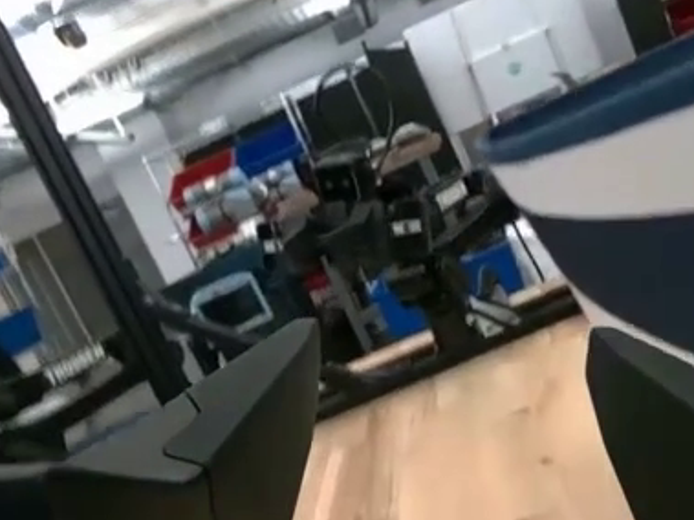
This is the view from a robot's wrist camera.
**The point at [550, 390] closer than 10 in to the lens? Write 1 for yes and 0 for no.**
0

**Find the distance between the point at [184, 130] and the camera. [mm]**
It's about 5174 mm away.

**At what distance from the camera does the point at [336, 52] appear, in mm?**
About 4910 mm.

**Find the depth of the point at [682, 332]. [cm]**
It's 21.7 cm away.

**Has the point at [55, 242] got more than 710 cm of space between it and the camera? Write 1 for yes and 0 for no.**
0

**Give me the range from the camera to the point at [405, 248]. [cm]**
Around 60.8 cm.

